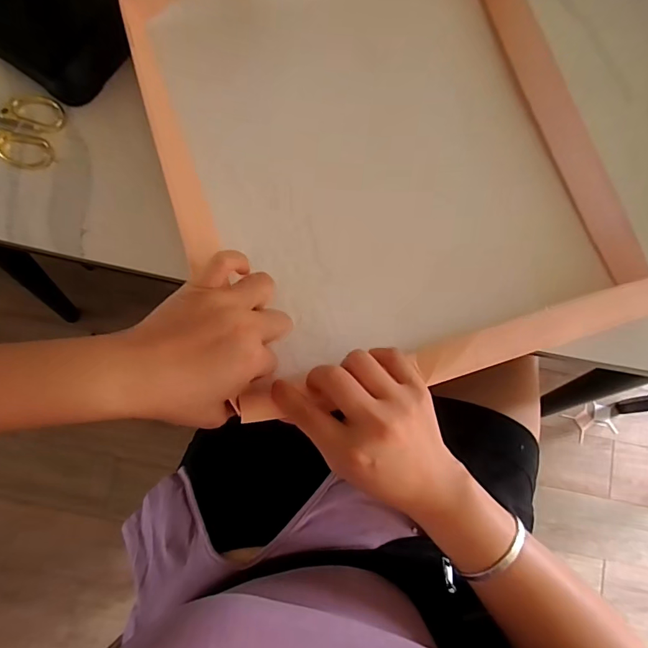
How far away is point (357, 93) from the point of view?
39.3cm

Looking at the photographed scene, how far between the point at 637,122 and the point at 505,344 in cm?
26.5

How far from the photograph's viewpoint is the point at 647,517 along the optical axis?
0.982m

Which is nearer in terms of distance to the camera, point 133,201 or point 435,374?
point 435,374

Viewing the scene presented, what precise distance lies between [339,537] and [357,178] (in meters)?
0.327

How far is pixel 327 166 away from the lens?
38.2cm

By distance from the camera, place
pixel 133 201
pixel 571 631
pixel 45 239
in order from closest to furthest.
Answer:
1. pixel 571 631
2. pixel 45 239
3. pixel 133 201

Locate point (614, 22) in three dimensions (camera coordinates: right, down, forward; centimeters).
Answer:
(26.7, -27.6, 44.2)

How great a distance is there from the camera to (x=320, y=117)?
389 mm

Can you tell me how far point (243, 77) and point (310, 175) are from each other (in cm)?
9.7

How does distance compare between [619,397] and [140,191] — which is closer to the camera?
[140,191]

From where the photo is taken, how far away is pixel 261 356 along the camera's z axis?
295mm

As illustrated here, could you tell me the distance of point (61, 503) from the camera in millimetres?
1060

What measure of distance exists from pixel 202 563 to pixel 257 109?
412mm

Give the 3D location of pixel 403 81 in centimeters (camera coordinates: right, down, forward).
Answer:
(6.6, -20.5, 39.3)

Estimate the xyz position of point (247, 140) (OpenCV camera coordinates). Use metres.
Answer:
(-0.067, -0.151, 0.374)

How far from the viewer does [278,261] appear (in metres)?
0.353

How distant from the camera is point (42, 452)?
41.27 inches

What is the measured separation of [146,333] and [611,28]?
0.501 metres

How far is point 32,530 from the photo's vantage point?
1.002 meters

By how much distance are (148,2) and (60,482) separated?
1129mm

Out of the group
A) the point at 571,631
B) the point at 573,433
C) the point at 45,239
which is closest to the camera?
the point at 571,631

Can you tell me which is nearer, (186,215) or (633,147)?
(186,215)
